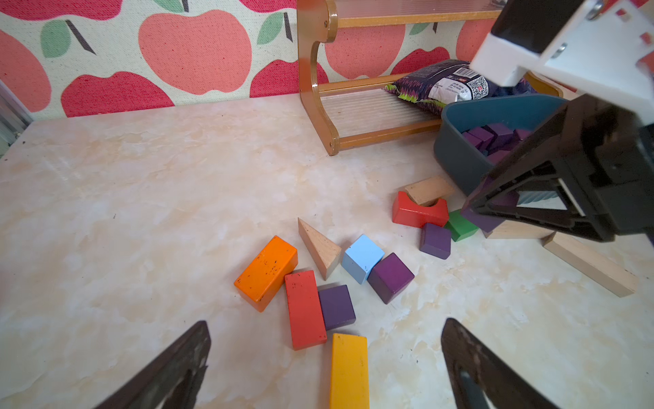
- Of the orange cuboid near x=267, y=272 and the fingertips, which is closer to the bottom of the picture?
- The fingertips are closer to the bottom edge than the orange cuboid near x=267, y=272.
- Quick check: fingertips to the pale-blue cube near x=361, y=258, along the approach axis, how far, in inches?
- 5 inches along the approach axis.
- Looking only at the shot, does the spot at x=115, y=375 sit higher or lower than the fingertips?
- The spot at x=115, y=375 is lower in the shot.
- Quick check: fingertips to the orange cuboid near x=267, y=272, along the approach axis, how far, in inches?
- 4 inches along the approach axis.
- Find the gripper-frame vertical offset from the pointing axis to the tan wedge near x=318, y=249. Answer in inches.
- The TCP, moving up or down in the tool frame to center on the tan wedge near x=318, y=249, needs to go 2 inches down.
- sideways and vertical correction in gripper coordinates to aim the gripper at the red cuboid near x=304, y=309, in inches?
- Move the gripper 1 inch to the left and 4 inches down.
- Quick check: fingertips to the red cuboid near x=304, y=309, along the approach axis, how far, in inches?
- 3 inches along the approach axis.
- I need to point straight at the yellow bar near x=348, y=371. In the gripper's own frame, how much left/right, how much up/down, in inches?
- To center the yellow bar near x=348, y=371 on the tool axis, the gripper moves 1 inch right and 4 inches down.
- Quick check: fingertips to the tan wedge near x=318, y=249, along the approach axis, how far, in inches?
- 5 inches along the approach axis.
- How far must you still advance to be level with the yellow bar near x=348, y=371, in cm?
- About 4 centimetres, forward only.
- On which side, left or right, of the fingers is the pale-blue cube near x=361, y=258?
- Should be right.
